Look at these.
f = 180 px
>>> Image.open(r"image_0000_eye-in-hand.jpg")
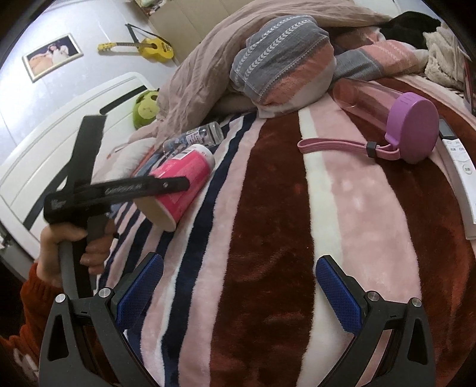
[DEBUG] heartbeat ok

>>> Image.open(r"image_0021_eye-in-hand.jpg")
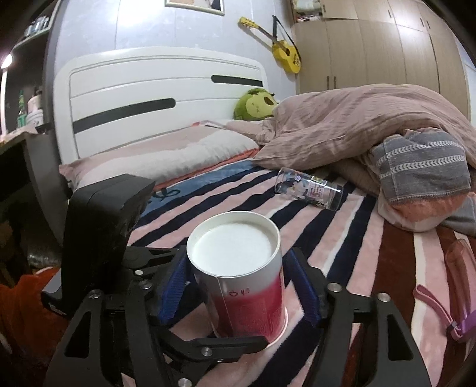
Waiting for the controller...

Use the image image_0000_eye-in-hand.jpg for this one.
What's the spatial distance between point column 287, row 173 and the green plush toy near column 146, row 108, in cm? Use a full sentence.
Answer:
The distance of point column 287, row 173 from the green plush toy near column 146, row 108 is about 120.2cm.
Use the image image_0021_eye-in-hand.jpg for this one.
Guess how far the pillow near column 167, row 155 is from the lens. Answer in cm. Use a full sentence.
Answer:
The camera is separated from the pillow near column 167, row 155 by 47.0cm.
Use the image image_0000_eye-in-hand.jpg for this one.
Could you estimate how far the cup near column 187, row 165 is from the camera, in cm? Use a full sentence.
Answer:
The distance from the camera to the cup near column 187, row 165 is 24.8cm.
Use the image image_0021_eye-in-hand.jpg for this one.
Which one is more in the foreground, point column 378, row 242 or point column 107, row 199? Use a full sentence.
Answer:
Between point column 378, row 242 and point column 107, row 199, the one more in the foreground is point column 107, row 199.
